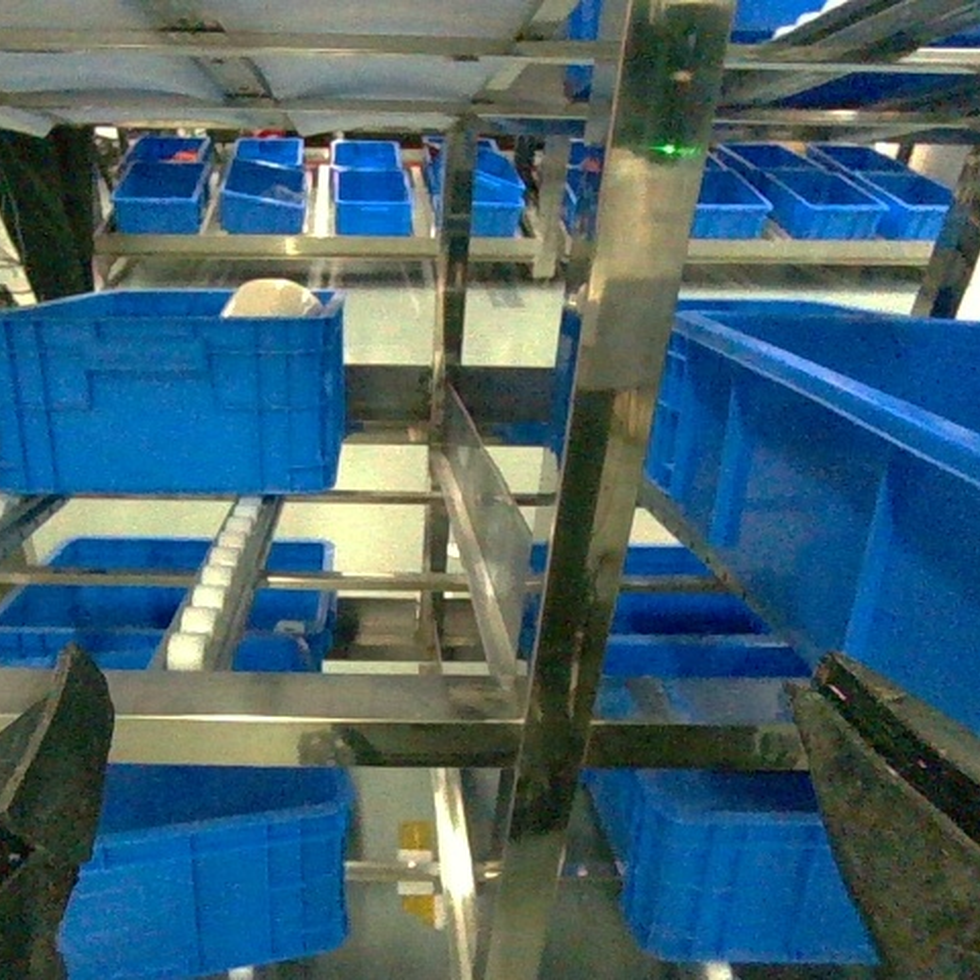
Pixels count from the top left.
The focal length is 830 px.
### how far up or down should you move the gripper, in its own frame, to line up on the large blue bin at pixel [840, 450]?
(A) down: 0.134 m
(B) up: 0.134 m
(A) down: 0.134 m

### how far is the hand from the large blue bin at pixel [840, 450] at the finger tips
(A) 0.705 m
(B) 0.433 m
(B) 0.433 m

